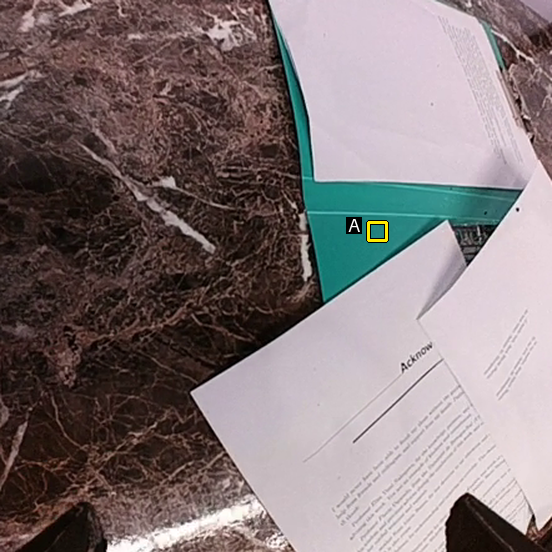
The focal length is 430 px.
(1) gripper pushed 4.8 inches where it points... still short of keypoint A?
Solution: yes
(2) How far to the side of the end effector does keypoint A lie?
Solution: 2.6 inches to the right
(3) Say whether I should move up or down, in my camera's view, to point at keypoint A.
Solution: up
